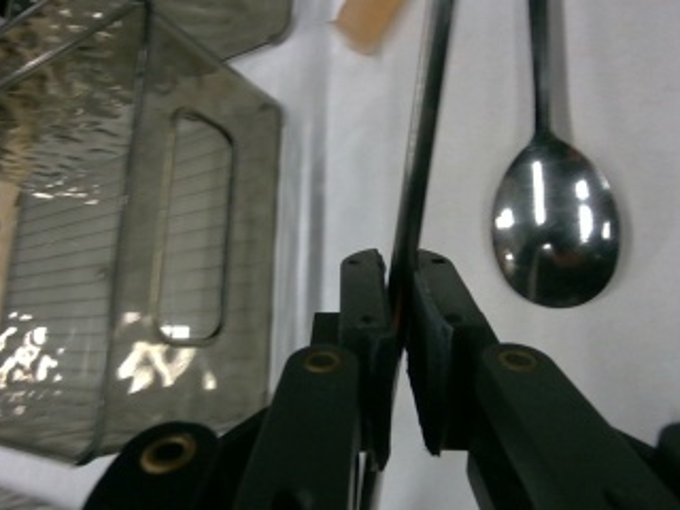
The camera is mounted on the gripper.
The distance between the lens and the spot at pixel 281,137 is 217 millimeters.
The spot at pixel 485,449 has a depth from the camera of 69 millimeters.
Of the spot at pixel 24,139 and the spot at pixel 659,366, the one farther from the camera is the spot at pixel 24,139.
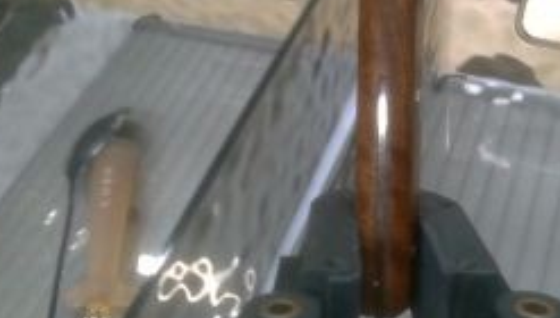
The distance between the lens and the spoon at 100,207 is 226 millimeters.
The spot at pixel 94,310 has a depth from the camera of 207 millimeters.
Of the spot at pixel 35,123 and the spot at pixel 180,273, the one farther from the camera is the spot at pixel 35,123.
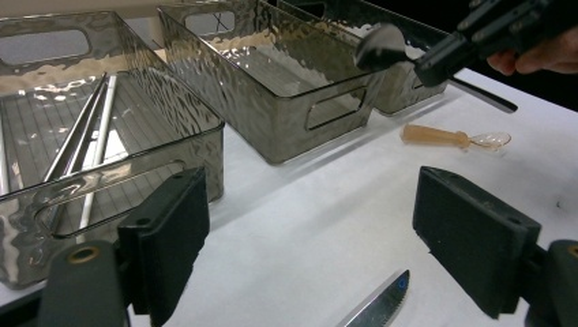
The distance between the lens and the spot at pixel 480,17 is 225 millimeters.
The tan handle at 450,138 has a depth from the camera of 347 millimeters.
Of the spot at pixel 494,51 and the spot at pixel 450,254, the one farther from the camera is the spot at pixel 494,51.
